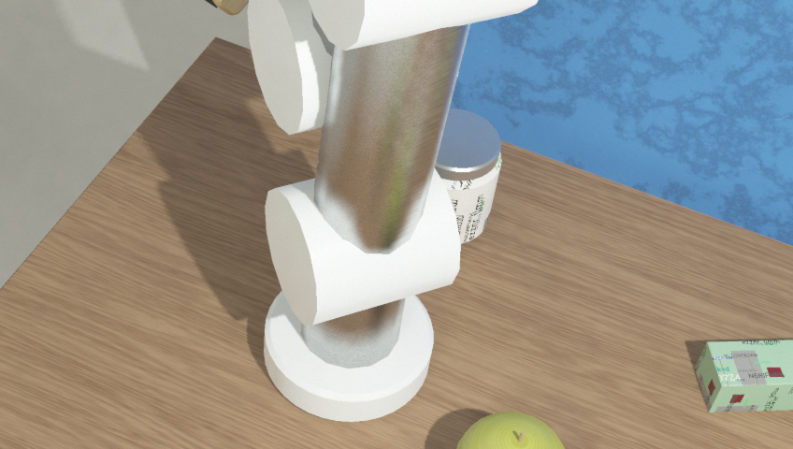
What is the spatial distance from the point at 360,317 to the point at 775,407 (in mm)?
356

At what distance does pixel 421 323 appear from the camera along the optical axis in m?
1.020

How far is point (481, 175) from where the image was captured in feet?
3.501

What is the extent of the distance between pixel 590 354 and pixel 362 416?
20.5 centimetres

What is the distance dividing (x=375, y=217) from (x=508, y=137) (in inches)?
22.42

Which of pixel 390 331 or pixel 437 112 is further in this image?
pixel 390 331

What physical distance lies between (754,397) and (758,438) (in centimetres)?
3.3

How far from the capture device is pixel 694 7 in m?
1.194

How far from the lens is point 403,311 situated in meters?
1.026

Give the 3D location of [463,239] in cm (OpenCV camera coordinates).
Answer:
(5.8, 1.3, 111.8)

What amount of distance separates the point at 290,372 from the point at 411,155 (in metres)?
0.249

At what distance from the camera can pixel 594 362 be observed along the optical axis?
3.463 feet

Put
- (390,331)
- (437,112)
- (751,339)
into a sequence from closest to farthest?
1. (437,112)
2. (390,331)
3. (751,339)

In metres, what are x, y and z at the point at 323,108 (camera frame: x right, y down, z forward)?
(-0.047, -0.073, 0.817)

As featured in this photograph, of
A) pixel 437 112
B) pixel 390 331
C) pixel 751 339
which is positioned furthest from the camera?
pixel 751 339

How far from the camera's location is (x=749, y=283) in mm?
1131

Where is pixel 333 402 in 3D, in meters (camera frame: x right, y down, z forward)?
(-0.048, 0.135, 0.971)

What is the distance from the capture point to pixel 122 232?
3.602 feet

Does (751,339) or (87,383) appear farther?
(751,339)

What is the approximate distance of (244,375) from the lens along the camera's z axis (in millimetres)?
1012

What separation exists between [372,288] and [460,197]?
8.07 inches

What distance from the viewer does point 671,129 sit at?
1.299m
